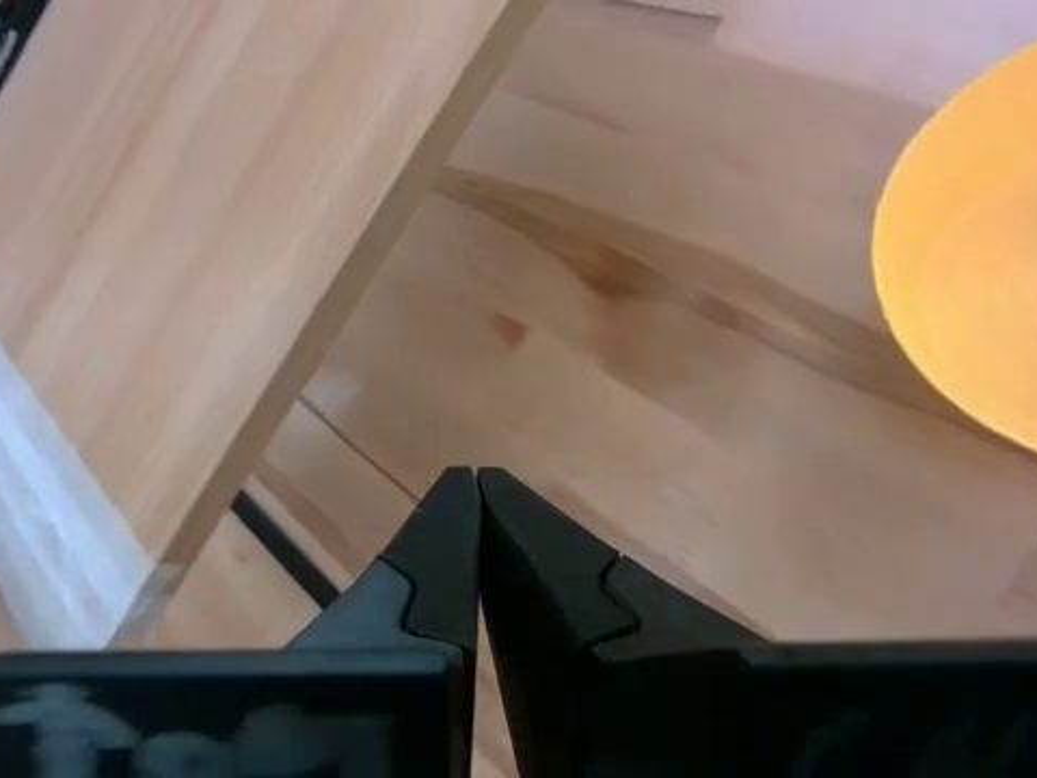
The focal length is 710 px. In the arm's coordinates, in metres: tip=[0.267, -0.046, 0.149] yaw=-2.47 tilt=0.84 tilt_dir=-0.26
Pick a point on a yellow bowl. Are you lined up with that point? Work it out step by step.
Yellow bowl: pixel (1009, 282)
Where the gripper would land if lowered straight down: (714, 555)
Gap right in the image ~ 0.092 m
Gap up in the image ~ 0.075 m
Image right, in the arm's axes = (cos(yaw), sin(yaw)) = (cos(-2.47), sin(-2.47)) = (-0.783, -0.622)
Image up, in the arm's axes = (-sin(yaw), cos(yaw)) = (0.622, -0.783)
Move = gap right * image right + gap up * image up = 0.092 * (-0.783, -0.622) + 0.075 * (0.622, -0.783) = (-0.025, -0.116) m
Goal = tip + move = (0.267, -0.046) + (-0.025, -0.116) = (0.242, -0.162) m
Distance to move = sqrt((-0.025)**2 + (-0.116)**2) = 0.119 m
Lined up (within 0.02 m)? 0.119 >= 0.02, so no
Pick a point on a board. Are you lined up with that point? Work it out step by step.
Board: pixel (201, 258)
Where the gripper would land if lowered straight down: (714, 555)
Gap right in the image ~ -0.085 m
Gap up in the image ~ 0.069 m
Image right, in the arm's axes = (cos(yaw), sin(yaw)) = (cos(-2.47), sin(-2.47)) = (-0.783, -0.622)
Image up, in the arm's axes = (-sin(yaw), cos(yaw)) = (0.622, -0.783)
Move = gap right * image right + gap up * image up = -0.085 * (-0.783, -0.622) + 0.069 * (0.622, -0.783) = (0.109, -0.001) m
Goal = tip + move = (0.267, -0.046) + (0.109, -0.001) = (0.376, -0.047) m
Distance to move = sqrt(0.109**2 + (-0.001)**2) = 0.109 m
Lined up (within 0.02 m)? 0.109 >= 0.02, so no
